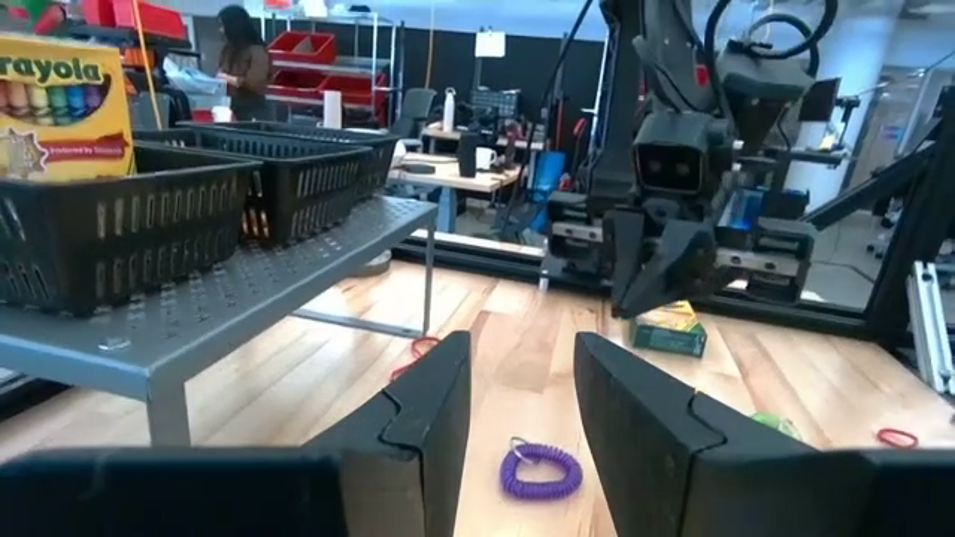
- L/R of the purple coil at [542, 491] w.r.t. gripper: Right
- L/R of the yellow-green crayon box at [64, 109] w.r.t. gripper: Left
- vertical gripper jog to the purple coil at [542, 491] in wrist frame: 0.175 meters down
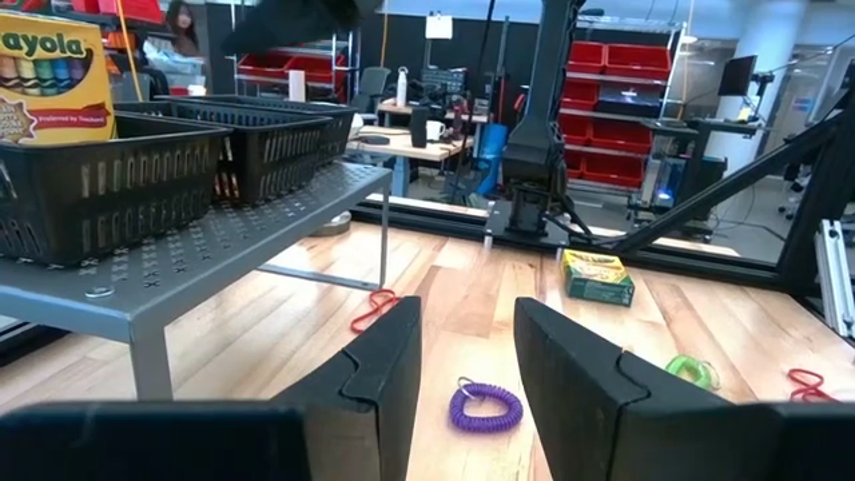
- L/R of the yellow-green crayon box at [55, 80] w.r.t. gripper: Left
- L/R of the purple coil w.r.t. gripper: Right
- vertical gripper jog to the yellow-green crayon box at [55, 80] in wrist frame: 0.059 meters up
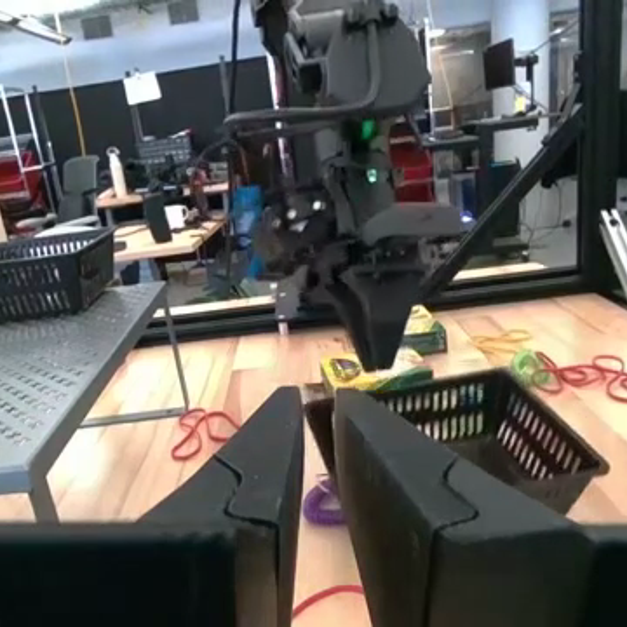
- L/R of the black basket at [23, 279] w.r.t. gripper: Left
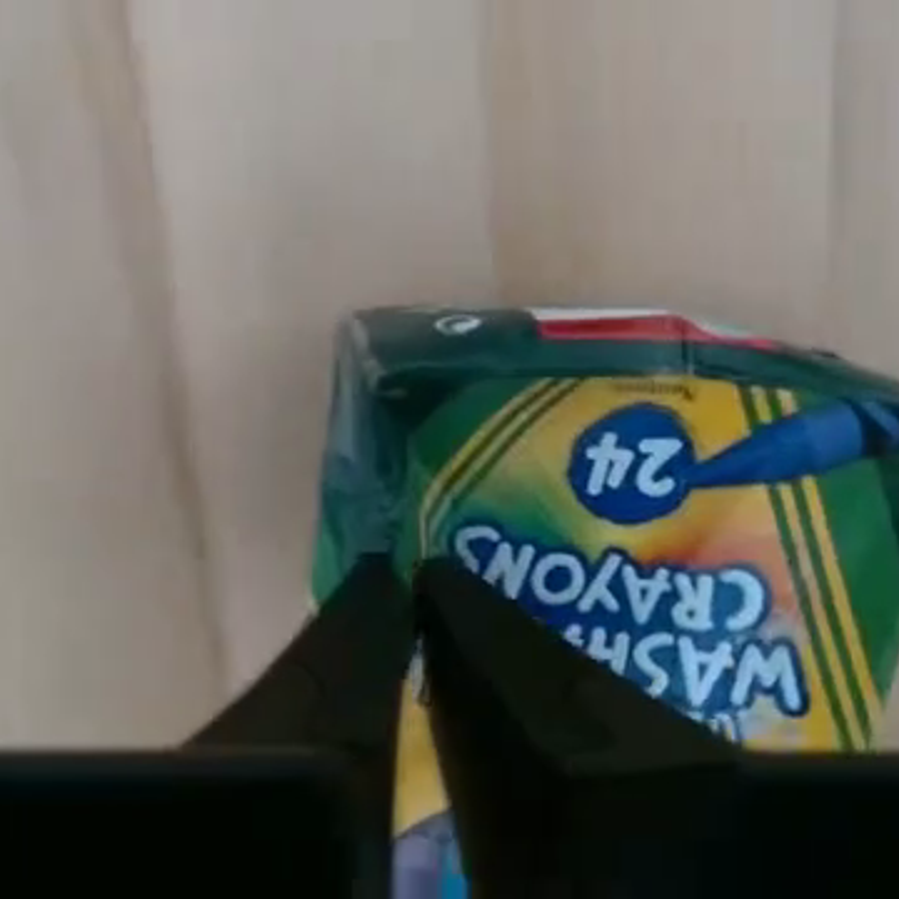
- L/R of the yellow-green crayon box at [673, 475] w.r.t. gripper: Right
